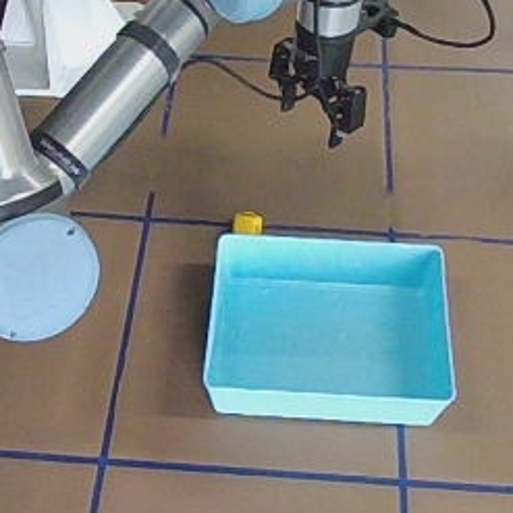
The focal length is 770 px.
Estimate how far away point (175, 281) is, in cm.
118.6
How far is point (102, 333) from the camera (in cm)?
113.7
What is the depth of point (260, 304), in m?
1.154
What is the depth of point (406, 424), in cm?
105.1
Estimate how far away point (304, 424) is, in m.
1.056
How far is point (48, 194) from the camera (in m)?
0.661
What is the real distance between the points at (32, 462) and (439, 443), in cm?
54.7
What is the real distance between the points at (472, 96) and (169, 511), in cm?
92.0
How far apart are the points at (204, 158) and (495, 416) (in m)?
0.631
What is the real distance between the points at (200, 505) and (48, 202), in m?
0.509
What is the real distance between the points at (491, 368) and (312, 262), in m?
0.299
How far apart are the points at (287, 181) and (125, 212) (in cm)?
27.7
